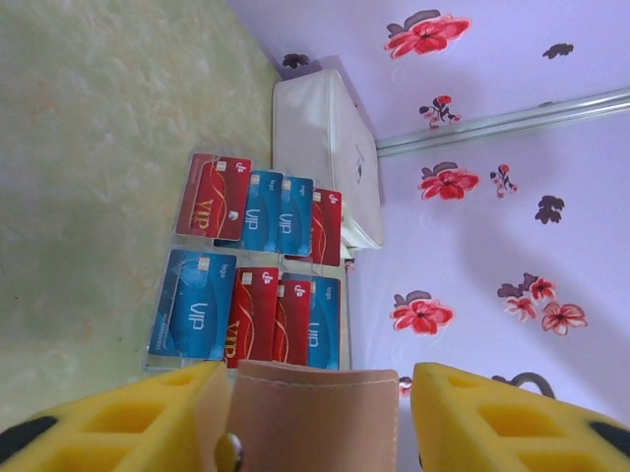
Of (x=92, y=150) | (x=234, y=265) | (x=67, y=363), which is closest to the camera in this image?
(x=67, y=363)

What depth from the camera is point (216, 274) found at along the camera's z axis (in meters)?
0.316

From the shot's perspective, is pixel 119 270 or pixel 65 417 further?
pixel 119 270

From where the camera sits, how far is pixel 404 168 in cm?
85.8

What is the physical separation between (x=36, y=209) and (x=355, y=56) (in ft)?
1.701

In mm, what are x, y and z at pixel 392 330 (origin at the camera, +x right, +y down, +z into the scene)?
(156, 193, 782)

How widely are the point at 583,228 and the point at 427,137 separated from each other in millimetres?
344

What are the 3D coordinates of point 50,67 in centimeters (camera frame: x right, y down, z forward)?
(-16.8, -10.7, 24.3)

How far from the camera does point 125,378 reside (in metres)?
0.266

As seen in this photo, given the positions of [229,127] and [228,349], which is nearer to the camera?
[228,349]

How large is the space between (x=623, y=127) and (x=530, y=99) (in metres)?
0.175

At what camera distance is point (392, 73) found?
649 millimetres

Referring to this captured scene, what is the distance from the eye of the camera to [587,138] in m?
0.735

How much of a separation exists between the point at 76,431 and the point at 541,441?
0.241 ft

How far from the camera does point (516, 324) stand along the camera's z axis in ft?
2.314

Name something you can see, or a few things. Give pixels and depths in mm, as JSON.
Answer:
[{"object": "credit cards", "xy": [251, 275], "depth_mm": 334}]

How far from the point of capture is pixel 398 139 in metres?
0.847

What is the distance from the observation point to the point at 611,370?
637 mm
